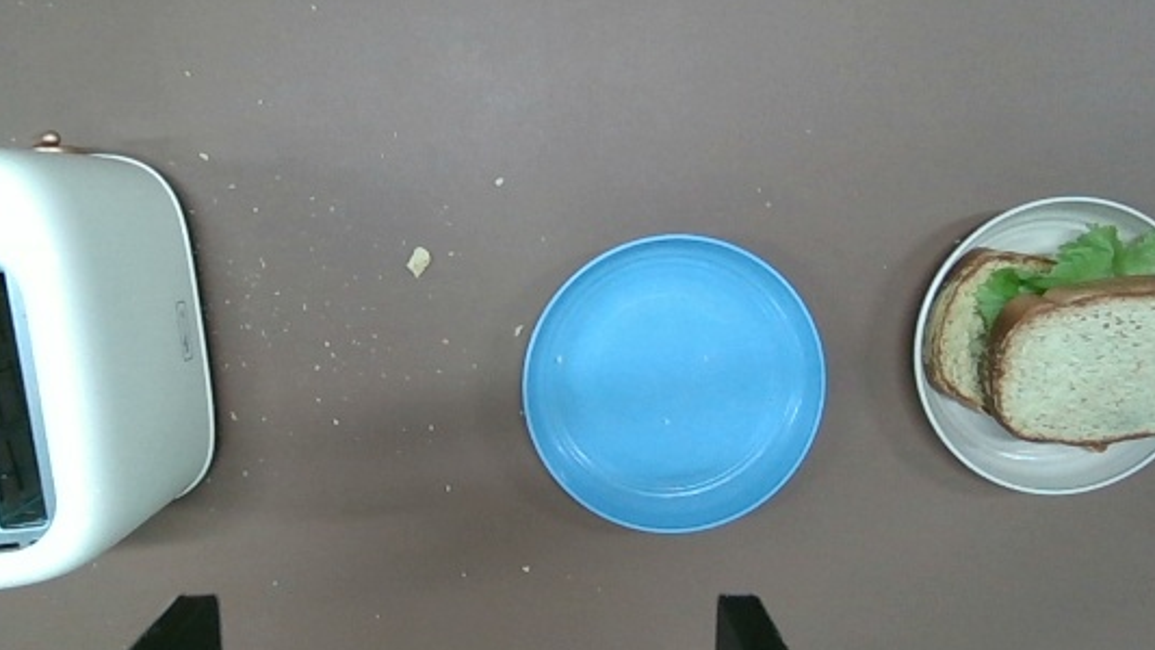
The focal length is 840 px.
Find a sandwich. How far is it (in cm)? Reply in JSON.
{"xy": [1078, 345], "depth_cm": 50.4}
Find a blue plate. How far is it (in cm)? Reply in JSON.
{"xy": [675, 373], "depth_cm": 56.4}
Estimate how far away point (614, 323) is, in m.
0.559
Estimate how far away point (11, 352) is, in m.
0.421
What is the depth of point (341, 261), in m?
0.560
